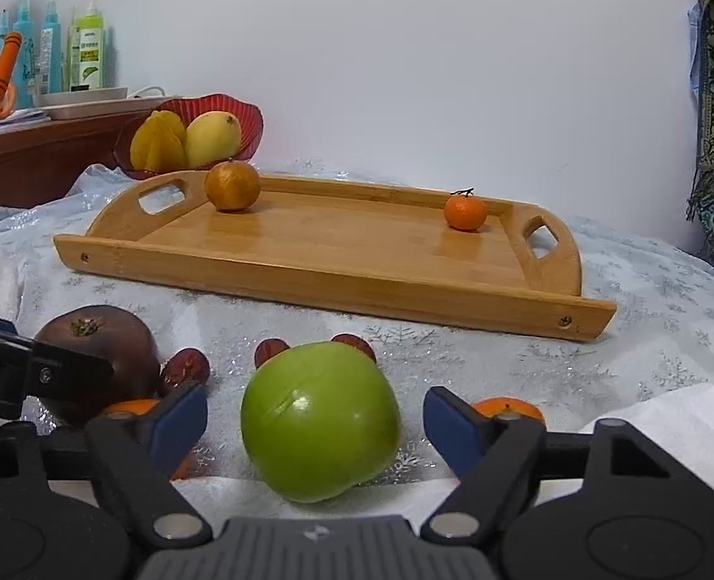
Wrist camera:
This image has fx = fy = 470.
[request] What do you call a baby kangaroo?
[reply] A joey
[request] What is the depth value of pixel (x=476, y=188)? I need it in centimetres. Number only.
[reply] 74.5
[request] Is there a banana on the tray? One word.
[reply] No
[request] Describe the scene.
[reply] A wooden tray with two orange fruits sits on a pale cloth with a snowflake pattern. In front of it are a round green fruit, a dark round fruit, some small wrinkled red fruits and more orange ones, with an open black gripper at the bottom. Behind, there is a red bowl of yellow fruit, and some bottles stand on a wooden surface against a white wall.
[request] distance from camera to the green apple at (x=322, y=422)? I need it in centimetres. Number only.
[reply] 14.0
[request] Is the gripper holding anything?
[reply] No, its jaws are open and nothing is clasped between them.
